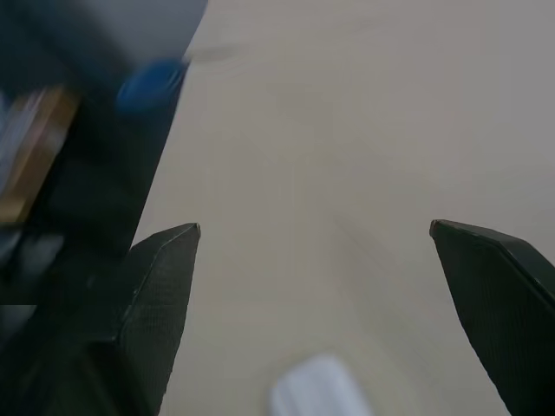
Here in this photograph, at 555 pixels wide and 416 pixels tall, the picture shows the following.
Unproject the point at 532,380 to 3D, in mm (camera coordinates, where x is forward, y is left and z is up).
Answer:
(63, -48, -32)

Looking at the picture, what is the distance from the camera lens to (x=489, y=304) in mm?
75

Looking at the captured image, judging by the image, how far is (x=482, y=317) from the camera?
7.7 cm

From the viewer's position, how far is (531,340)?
63mm

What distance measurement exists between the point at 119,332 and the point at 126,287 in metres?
0.010

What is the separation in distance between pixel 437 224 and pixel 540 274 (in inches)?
1.40

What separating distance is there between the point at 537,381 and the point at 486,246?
27mm

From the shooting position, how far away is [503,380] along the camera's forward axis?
2.76 inches

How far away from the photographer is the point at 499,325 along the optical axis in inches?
2.81

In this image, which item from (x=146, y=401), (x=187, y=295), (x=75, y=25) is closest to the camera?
(x=146, y=401)

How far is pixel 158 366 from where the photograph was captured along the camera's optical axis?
2.75 inches

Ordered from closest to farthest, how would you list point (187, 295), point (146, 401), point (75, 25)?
point (146, 401), point (187, 295), point (75, 25)

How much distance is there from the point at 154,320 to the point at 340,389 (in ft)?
0.418

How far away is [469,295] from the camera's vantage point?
8.3 centimetres

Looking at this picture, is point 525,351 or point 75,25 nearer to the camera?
point 525,351

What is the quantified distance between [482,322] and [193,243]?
7.6 centimetres

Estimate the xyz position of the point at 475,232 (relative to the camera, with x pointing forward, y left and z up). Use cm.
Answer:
(8.2, -4.8, -0.6)

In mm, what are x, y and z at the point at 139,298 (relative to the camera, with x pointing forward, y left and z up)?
(62, 25, -16)

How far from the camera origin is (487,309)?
7.6 cm

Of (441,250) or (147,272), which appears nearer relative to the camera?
(147,272)

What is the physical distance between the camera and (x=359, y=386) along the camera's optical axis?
0.156m
